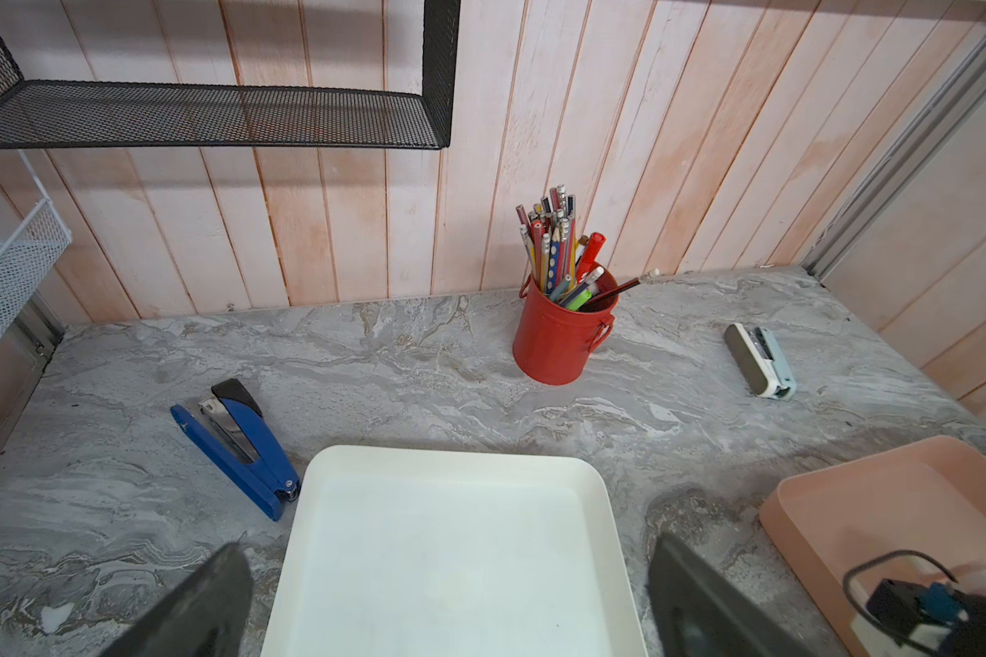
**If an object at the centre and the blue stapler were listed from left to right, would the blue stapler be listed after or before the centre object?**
before

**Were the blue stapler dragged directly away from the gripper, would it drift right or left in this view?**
left

